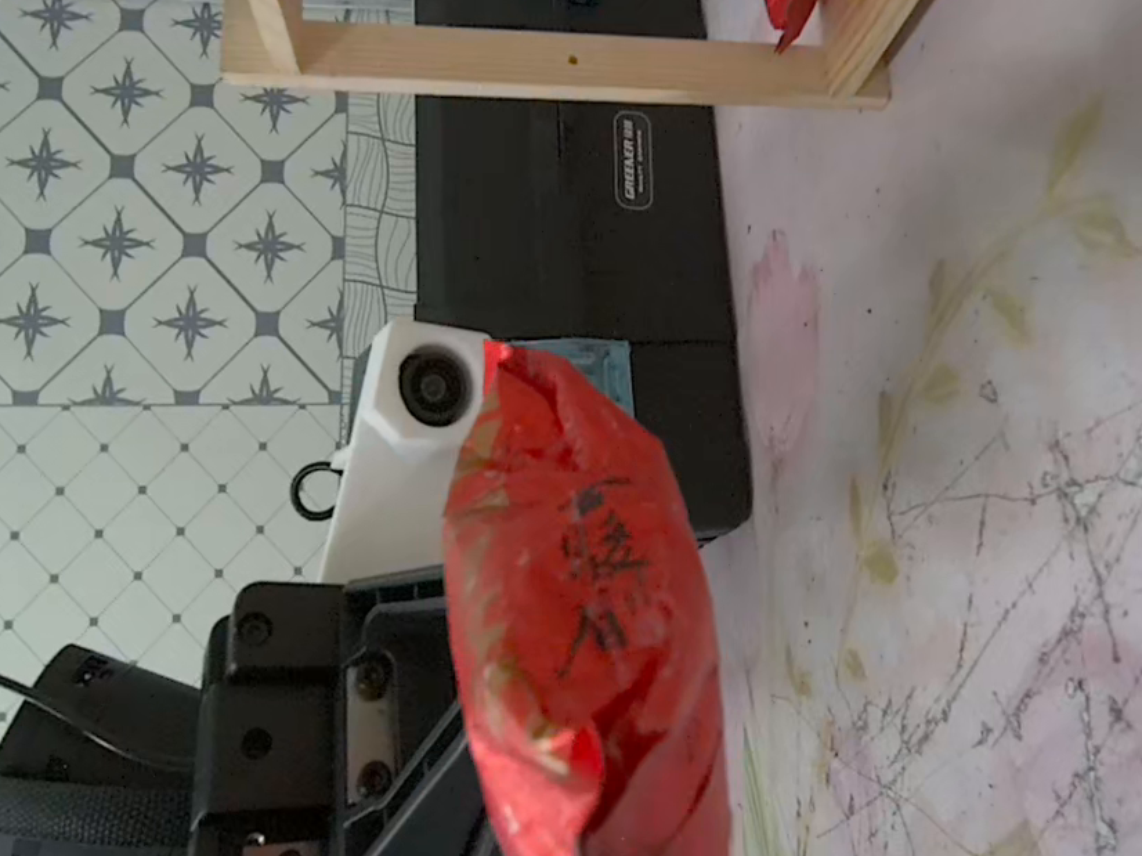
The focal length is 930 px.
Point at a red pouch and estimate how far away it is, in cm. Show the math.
Pixel: (577, 591)
Edges: (481, 782), (723, 742)
Apparent size = √((723 - 481)² + (782 - 742)²) = 245 px
True size ≈ 2.6 cm
Distance from the camera = focal length · true size / apparent size = 930 · 2.6 / 245 = 9.9 cm
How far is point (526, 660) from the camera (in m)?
0.099
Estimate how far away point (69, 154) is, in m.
0.713
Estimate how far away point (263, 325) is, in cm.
71.6
